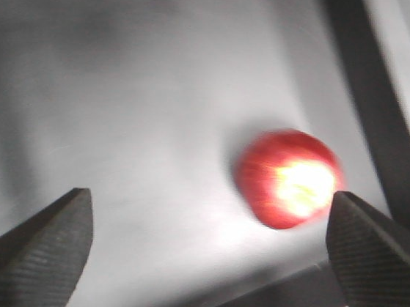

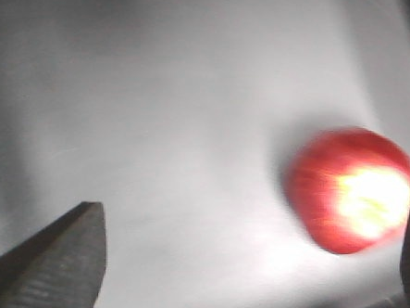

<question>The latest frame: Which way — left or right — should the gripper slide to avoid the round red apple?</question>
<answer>left</answer>
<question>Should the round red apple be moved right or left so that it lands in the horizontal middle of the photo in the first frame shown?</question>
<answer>left</answer>
